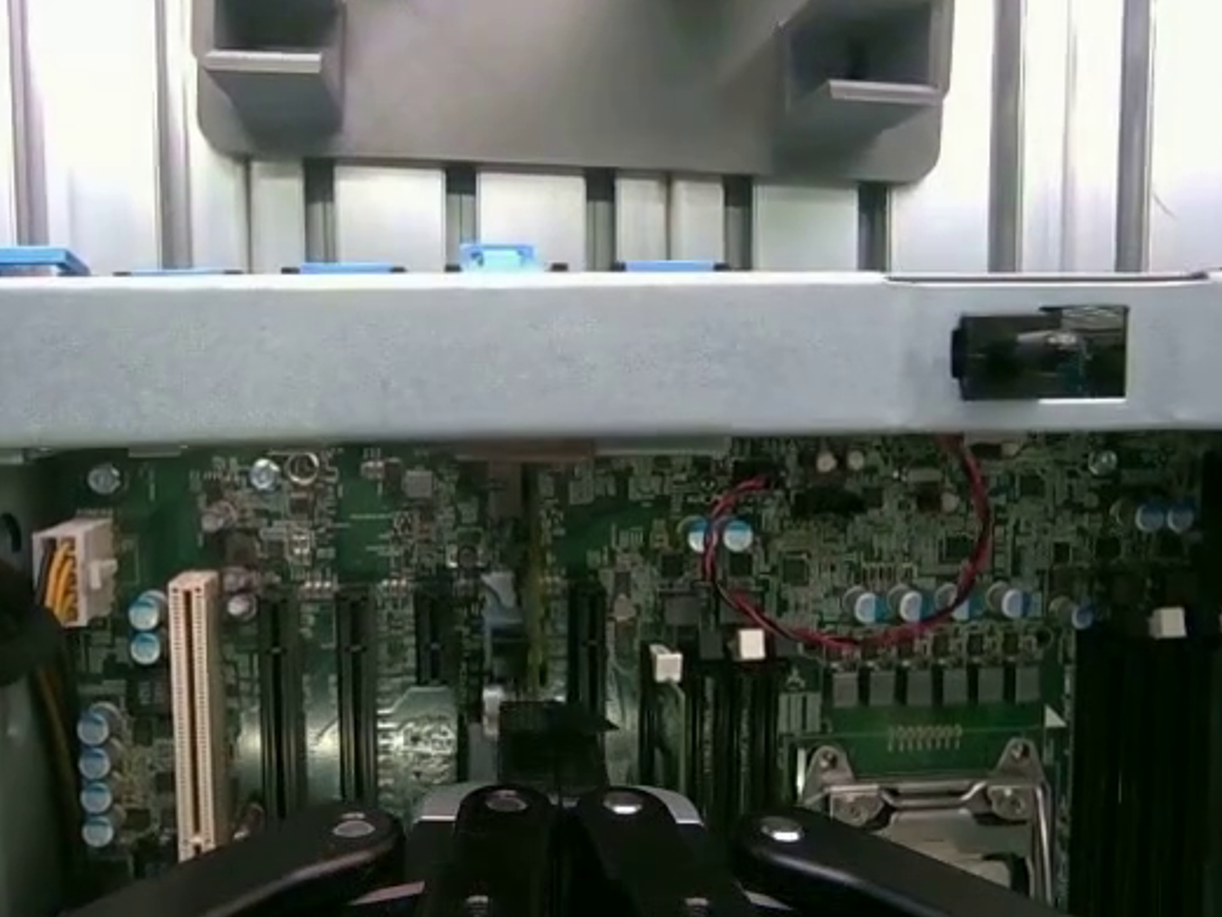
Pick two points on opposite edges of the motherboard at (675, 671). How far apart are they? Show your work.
Real span ≈ 27.3 cm
Opposite edges: (78, 678), (1074, 668)
Apparent span = √((1074 − 78)² + (678 − 668)²) = 996 px
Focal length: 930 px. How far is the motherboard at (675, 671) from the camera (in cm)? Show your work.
Depth = focal length × real span ÷ apparent span = 930 × 27.3 ÷ 996 = 25.5 cm
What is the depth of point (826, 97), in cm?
22.8
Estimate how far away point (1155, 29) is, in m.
0.270
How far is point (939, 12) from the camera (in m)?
0.221
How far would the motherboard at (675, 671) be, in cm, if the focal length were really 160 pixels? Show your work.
Depth = focal length × real span ÷ apparent span = 160 × 27.3 ÷ 996 = 4.4 cm
